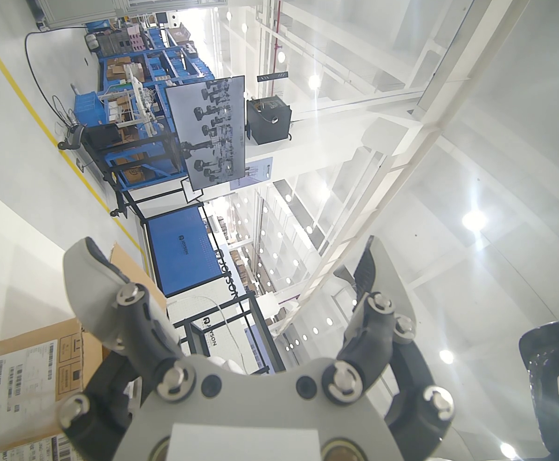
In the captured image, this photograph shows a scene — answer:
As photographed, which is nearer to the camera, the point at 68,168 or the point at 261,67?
the point at 68,168

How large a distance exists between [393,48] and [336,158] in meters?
2.108

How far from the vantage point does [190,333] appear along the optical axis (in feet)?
3.278

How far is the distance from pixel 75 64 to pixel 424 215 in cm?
619.2

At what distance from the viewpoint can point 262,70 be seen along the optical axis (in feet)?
14.995

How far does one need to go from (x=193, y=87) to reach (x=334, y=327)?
5.803 meters

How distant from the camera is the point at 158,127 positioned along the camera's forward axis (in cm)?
274.8

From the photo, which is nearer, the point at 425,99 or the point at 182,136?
the point at 182,136

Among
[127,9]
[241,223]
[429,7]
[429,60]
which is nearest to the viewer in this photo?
[127,9]

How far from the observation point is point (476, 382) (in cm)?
388.1

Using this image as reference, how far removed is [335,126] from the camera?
13.456 ft

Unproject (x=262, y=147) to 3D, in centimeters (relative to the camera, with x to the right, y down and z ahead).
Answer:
(-28.0, -139.7, 371.3)

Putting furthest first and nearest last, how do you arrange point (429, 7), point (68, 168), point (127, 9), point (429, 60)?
point (429, 60), point (429, 7), point (127, 9), point (68, 168)

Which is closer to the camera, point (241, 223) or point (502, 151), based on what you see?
point (502, 151)

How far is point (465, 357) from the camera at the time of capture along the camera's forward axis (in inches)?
158.56

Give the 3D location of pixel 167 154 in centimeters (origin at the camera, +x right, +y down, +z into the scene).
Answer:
(-139.1, -94.9, 264.8)

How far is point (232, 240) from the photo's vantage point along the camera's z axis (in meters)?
5.666

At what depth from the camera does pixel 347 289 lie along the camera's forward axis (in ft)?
18.636

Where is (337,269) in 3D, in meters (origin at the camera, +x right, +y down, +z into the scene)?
(1.491, 0.994, 5.872)

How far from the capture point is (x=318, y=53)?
4.274 m

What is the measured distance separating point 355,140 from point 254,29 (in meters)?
3.141

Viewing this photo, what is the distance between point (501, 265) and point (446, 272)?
827mm

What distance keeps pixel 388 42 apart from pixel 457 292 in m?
4.605
